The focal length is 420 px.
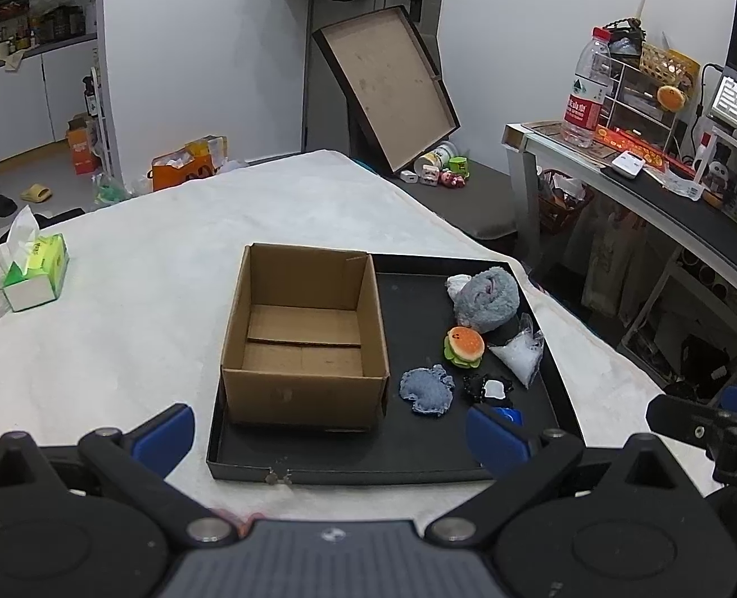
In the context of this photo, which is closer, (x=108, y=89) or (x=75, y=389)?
(x=75, y=389)

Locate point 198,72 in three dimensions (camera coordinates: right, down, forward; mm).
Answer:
(-695, -965, 1468)

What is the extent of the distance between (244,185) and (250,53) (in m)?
1.122

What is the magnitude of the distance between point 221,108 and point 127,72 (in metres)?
0.470

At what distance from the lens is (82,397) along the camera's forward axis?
413mm

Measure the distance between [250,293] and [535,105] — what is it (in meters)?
0.977

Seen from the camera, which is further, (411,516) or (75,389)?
(75,389)

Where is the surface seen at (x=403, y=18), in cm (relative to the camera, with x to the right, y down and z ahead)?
(12.2, -82.1, 102.1)

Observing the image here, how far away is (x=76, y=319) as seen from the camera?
20.22 inches

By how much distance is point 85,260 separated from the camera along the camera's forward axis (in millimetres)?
624

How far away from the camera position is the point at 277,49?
1638 millimetres

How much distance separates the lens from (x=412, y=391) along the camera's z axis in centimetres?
47.6

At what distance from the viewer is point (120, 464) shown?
2.75 inches

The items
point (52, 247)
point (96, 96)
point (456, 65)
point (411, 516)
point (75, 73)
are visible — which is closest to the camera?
point (411, 516)

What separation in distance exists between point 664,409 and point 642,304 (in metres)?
0.846

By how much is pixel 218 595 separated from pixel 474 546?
0.039 meters

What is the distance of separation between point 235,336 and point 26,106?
2.718m

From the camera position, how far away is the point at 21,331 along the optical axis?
478 millimetres

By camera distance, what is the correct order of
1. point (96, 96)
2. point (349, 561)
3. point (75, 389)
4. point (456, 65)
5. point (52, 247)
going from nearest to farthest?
1. point (349, 561)
2. point (75, 389)
3. point (52, 247)
4. point (456, 65)
5. point (96, 96)

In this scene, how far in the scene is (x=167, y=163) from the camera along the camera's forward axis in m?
1.389

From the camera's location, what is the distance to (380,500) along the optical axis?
38.0cm

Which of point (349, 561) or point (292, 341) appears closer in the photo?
point (349, 561)

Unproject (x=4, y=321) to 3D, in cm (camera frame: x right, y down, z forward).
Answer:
(-58.7, 3.4, 48.6)
